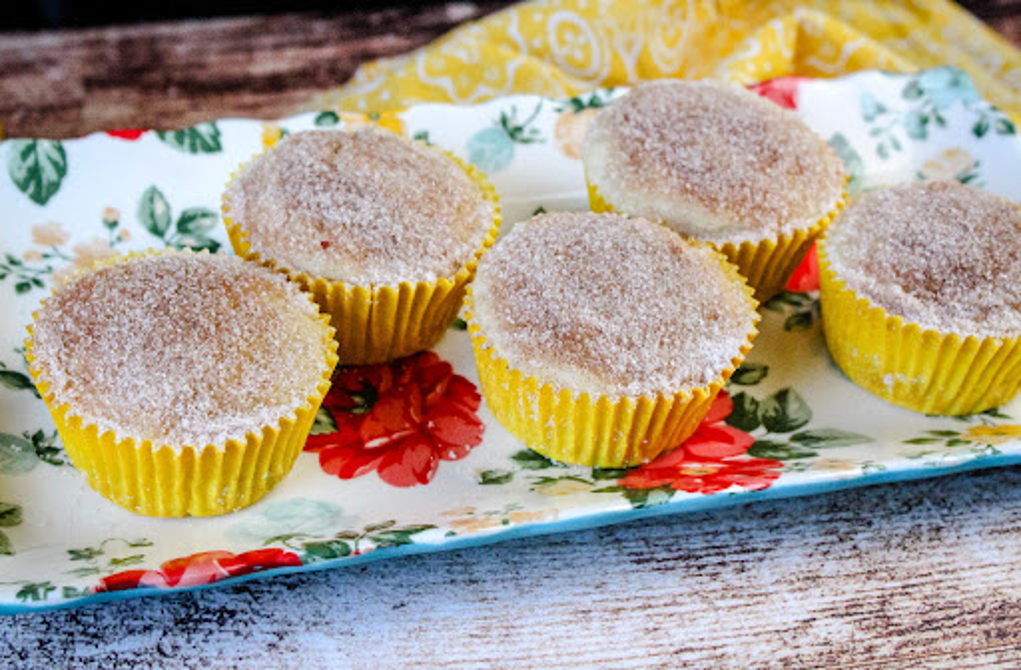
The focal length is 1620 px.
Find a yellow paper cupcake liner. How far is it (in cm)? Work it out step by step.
Location: (182, 467)
Endpoints: (66, 451), (294, 459)
Span in the image = sqrt((294 - 66)**2 + (459 - 451)**2) = 228 px
Actual span ~ 5.3 cm
Depth = focal length * actual span / span in the image = 1620 * 5.3 / 228 = 37.7 cm
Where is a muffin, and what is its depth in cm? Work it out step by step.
Location: (182, 379)
Endpoints: (30, 359), (322, 395)
Span in the image = sqrt((322 - 30)**2 + (395 - 359)**2) = 294 px
Actual span ~ 6.9 cm
Depth = focal length * actual span / span in the image = 1620 * 6.9 / 294 = 38.0 cm
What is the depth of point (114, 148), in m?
0.471
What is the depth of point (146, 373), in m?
0.374
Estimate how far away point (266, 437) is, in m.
0.379
